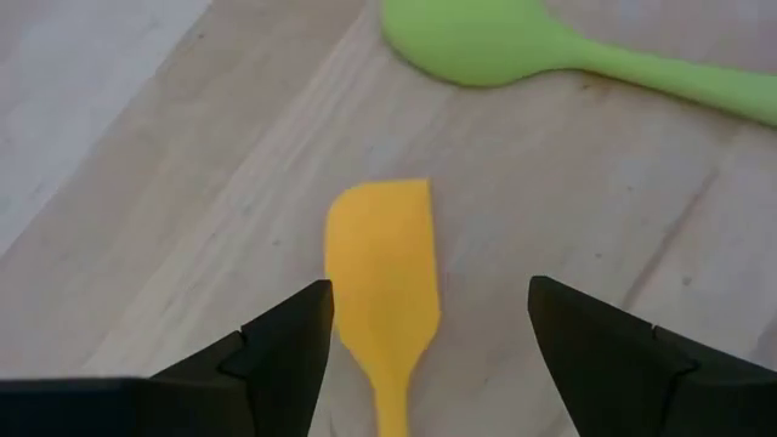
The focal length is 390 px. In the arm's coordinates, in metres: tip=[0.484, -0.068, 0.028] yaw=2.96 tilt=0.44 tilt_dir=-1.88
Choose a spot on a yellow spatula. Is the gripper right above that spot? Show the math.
Yellow spatula: at (383, 273)
Where the gripper would land: (416, 284)
Error right in the image ≈ -0.012 m
Error up in the image ≈ 0.004 m
Image right, in the arm's axes = (cos(yaw), sin(yaw)) = (cos(2.96), sin(2.96)) = (-0.984, 0.181)
Image up, in the arm's axes = (-sin(yaw), cos(yaw)) = (-0.181, -0.984)
Move = error right × image right + error up × image up = -0.012 × (-0.984, 0.181) + 0.004 × (-0.181, -0.984) = (0.011, -0.006) m
New position = tip + move = (0.484, -0.068) + (0.011, -0.006) = (0.495, -0.074) m
Length of the move = √(0.011² + (-0.006)²) = 0.013 m
Lined up (within 0.02 m)? 0.013 < 0.02, so yes
